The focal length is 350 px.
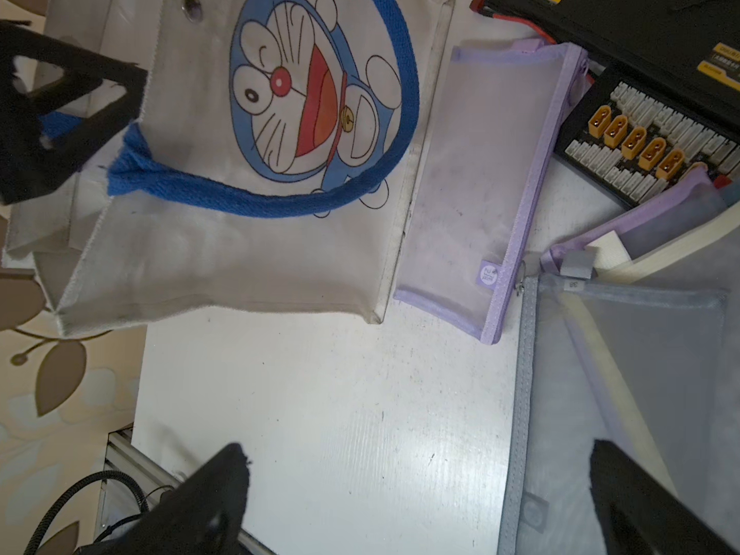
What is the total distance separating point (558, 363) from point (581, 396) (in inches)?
1.02

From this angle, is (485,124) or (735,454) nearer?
(735,454)

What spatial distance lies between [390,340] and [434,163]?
0.171 m

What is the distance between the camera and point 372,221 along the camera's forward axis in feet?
1.131

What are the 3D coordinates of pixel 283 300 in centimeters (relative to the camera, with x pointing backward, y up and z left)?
(-27.9, -1.6, 6.5)

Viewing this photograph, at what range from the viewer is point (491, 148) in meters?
0.300

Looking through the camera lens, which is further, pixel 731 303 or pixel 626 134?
pixel 626 134

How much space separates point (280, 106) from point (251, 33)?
0.137ft

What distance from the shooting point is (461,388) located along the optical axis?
11.91 inches

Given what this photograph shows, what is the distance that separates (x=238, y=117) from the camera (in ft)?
0.700

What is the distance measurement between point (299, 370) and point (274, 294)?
18.2 cm

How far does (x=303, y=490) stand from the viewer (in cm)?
41.1

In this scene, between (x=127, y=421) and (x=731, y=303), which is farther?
(x=127, y=421)

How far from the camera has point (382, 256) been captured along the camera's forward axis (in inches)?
14.04

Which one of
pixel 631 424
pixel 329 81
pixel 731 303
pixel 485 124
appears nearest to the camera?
pixel 731 303

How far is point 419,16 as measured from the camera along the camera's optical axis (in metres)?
0.322

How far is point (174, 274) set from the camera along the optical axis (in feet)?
0.716

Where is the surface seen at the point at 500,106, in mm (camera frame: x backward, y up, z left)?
(-298, 144, -119)

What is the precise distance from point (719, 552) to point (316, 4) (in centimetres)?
30.5

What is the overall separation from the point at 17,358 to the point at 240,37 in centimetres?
67.6

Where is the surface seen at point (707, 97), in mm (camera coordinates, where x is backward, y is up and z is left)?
(-193, 107, -215)

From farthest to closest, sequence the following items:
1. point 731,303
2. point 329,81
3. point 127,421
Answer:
point 127,421
point 329,81
point 731,303

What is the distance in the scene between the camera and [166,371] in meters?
0.627
